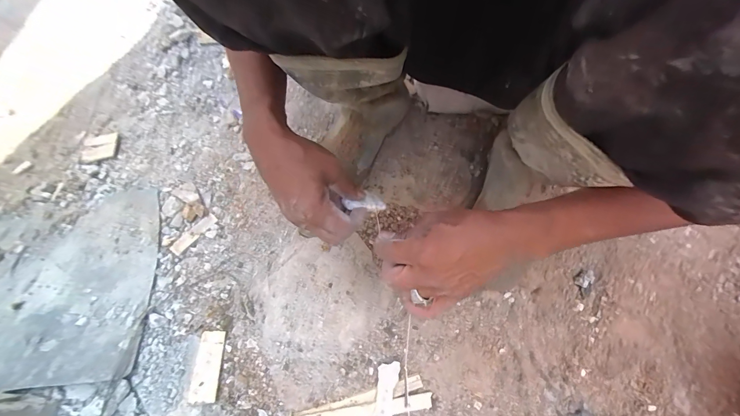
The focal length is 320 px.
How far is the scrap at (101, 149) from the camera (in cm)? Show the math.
Edge pixels: (80, 152), (118, 142)
Real size ≈ 8.0 cm
Apparent size = √((118 - 80)² + (152 - 142)²) = 39 px
Distance = focal length · real size / apparent size = 320 · 8.0 / 39 = 65.6 cm
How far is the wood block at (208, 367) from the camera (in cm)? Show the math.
Edge pixels: (213, 331), (200, 404)
Real size ≈ 10.3 cm
Apparent size = √((213 - 200)² + (404 - 331)²) = 74 px
Distance = focal length · real size / apparent size = 320 · 10.3 / 74 = 44.5 cm
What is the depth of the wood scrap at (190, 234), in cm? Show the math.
Edge pixels: (172, 252), (213, 214)
Real size ≈ 9.8 cm
Apparent size = √((213 - 172)² + (252 - 214)²) = 56 px
Distance = focal length · real size / apparent size = 320 · 9.8 / 56 = 56.0 cm
